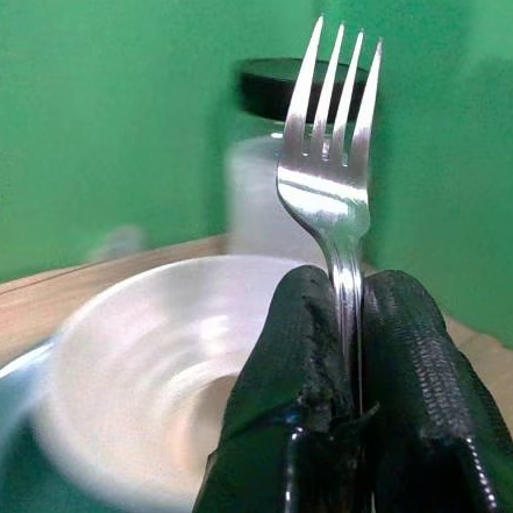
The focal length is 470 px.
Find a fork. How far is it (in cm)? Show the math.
Location: (322, 190)
Edges: (289, 212), (369, 216)
Apparent span = sqrt((369 - 289)^2 + (216 - 212)^2) = 80 px
Real span ≈ 2.0 cm
Distance = focal length * real span / apparent span = 470 * 2.0 / 80 = 11.8 cm
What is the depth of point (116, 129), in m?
0.33
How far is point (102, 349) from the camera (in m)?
0.23
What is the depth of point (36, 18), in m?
0.28
